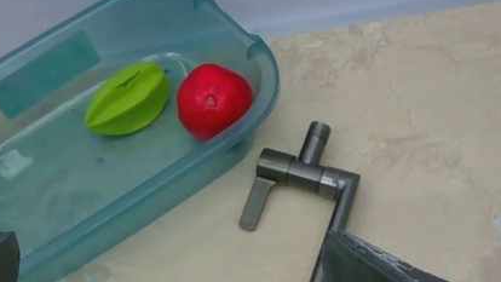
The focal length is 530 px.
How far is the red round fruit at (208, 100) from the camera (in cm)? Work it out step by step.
Real span ≈ 6.8 cm
Opposite edges: (182, 122), (240, 75)
Apparent span = sqrt((240 - 182)^2 + (122 - 75)^2) = 75 px
Depth = focal length * real span / apparent span = 530 * 6.8 / 75 = 48.1 cm
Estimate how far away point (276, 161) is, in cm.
46.6
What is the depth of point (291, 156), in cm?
46.8
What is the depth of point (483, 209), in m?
0.425
